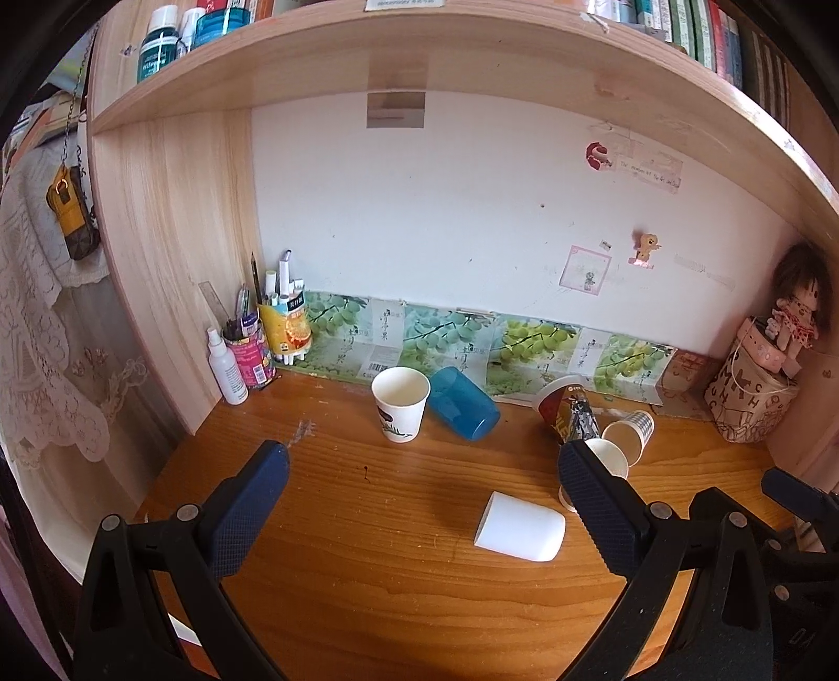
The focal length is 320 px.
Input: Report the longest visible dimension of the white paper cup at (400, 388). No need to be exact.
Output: Approximately 0.10 m
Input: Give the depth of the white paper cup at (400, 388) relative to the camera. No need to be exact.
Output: Approximately 0.43 m
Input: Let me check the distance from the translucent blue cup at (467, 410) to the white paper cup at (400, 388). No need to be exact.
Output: Approximately 0.09 m
